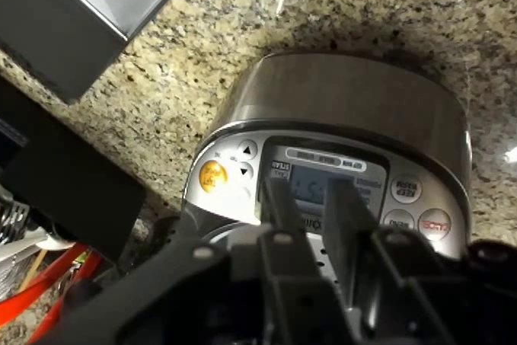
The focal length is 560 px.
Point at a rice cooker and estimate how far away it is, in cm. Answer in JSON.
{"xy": [331, 114], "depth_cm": 39.3}
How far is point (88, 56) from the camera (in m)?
0.70
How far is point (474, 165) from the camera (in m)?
0.54
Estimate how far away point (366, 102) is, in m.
0.40
